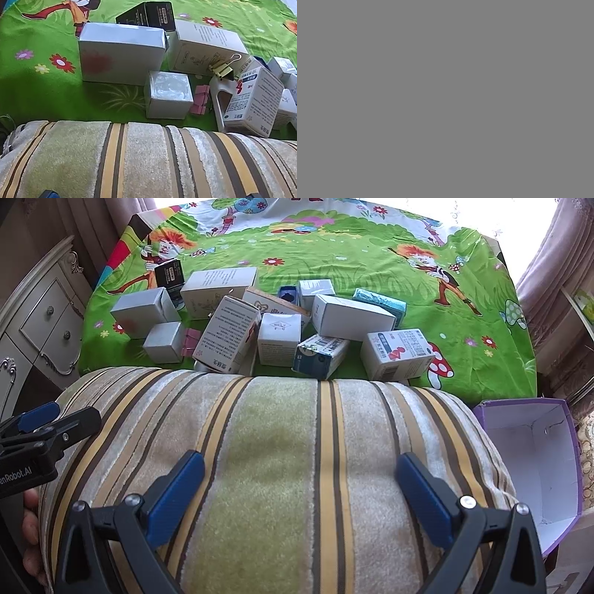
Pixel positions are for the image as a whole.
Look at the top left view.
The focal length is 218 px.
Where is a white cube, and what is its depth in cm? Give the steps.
Position in the image: (167, 94)
Endpoints: (167, 119), (169, 72)
Size in pixels = sqrt((169 - 167)**2 + (119 - 72)**2) = 47 px
Actual size ~ 5.0 cm
Distance from the camera = focal length * actual size / size in pixels = 218 * 5.0 / 47 = 23.2 cm
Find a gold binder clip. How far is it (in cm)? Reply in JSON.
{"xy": [226, 64], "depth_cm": 25.3}
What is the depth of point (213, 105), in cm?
24.4
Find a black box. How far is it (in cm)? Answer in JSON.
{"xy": [148, 15], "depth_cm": 21.8}
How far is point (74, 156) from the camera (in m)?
0.134
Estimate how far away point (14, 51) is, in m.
0.215
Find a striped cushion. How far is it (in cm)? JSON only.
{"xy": [155, 186], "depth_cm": 11.8}
